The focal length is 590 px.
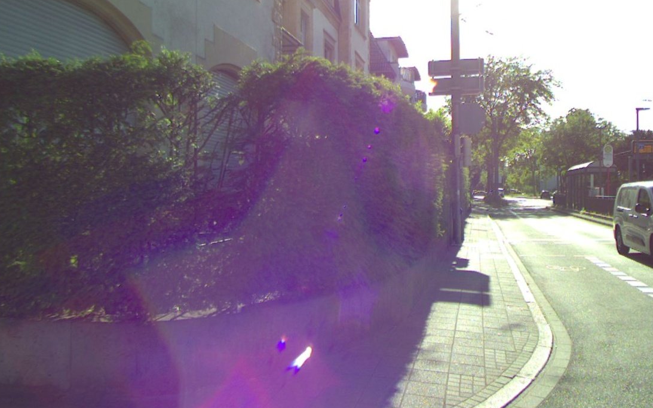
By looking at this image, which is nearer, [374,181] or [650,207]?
[374,181]

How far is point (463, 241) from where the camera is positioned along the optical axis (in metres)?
17.6

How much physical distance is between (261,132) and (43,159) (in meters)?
1.59

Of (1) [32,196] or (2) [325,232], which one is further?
(2) [325,232]

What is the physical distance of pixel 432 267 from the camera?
10.1 meters

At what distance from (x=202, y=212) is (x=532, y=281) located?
751cm

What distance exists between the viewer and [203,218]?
4.33 metres

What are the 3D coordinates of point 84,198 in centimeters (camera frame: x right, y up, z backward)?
(-170, 4, -425)

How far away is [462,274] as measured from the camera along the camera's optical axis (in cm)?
1041

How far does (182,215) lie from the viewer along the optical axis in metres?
4.36

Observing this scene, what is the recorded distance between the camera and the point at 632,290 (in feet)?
30.2

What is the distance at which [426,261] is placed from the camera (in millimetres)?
9138

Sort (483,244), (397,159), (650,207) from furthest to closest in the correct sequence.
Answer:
1. (483,244)
2. (650,207)
3. (397,159)

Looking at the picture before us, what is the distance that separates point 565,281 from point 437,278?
2.35 meters

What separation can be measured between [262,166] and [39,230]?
5.35ft

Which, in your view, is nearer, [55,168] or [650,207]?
[55,168]

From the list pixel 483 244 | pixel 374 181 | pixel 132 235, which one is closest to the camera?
pixel 132 235

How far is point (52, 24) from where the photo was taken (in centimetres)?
621

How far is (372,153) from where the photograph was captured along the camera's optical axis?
561 centimetres

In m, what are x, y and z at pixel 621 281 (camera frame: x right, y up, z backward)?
(5.08, -1.29, -10.07)

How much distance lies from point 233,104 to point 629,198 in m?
13.0

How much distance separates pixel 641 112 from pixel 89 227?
82.5 feet

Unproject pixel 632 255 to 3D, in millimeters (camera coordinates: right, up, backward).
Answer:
(7359, -1184, -14026)
